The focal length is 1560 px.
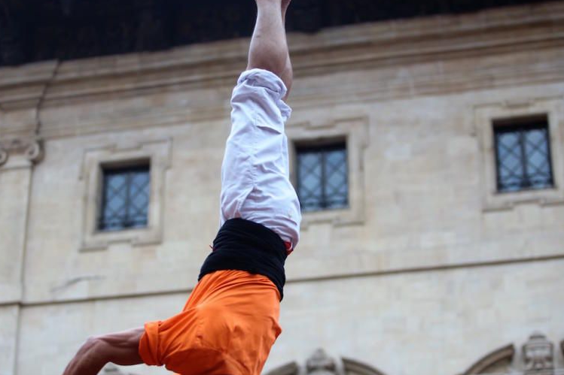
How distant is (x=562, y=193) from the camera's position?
56.5ft

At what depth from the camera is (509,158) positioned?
17.7 m

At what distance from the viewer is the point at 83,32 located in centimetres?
1991

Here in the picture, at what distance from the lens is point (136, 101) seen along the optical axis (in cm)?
1934

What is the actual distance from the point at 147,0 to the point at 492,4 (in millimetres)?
4250

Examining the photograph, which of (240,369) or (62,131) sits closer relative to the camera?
(240,369)

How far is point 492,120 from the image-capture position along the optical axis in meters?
17.9

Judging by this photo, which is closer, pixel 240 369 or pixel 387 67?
pixel 240 369

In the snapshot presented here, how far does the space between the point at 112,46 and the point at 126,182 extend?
6.43ft

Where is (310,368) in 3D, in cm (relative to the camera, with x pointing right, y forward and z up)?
(31, 1689, -196)

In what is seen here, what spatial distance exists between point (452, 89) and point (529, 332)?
3176 millimetres

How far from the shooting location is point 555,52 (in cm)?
1814

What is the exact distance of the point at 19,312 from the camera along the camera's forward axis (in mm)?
18157

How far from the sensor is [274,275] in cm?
697

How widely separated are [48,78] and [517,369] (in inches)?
277

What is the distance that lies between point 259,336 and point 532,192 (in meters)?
10.9

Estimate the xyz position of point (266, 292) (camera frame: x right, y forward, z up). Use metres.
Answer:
(-0.07, 6.88, -0.46)

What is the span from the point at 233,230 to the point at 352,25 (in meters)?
12.1

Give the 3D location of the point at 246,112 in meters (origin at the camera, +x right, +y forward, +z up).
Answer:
(-0.16, 7.19, 0.35)

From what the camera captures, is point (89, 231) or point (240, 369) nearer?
point (240, 369)

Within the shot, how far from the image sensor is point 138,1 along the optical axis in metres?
19.5
